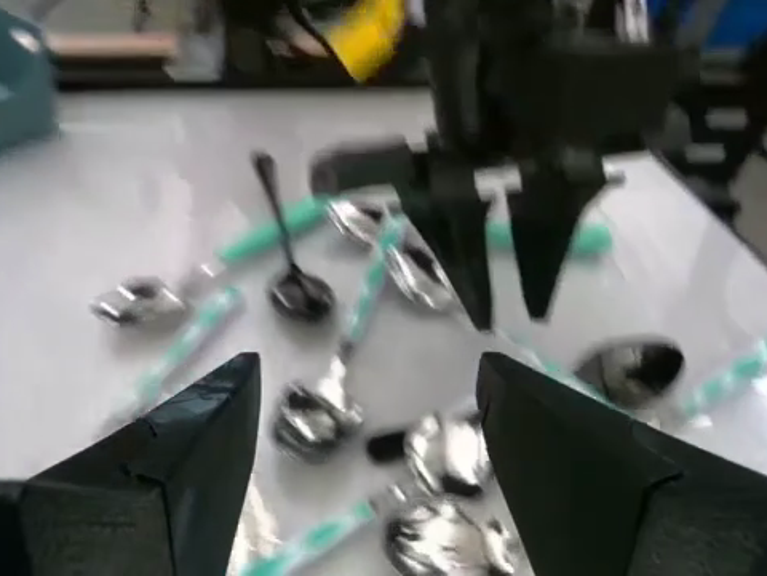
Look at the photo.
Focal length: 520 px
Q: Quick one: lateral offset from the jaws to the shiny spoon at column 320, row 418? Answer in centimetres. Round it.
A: 1cm to the left
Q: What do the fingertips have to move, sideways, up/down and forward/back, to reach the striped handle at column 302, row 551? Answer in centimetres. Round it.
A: 2cm to the left; 11cm down; 6cm forward
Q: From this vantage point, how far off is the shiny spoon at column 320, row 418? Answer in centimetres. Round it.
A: 26cm
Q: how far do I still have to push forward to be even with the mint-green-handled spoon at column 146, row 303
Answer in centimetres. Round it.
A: 17cm
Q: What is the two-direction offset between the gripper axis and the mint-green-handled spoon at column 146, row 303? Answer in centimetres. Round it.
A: 11cm to the left; 5cm down
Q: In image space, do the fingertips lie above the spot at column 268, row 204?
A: no
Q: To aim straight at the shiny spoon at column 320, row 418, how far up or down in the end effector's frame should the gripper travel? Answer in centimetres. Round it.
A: 9cm down
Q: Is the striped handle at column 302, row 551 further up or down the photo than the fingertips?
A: down
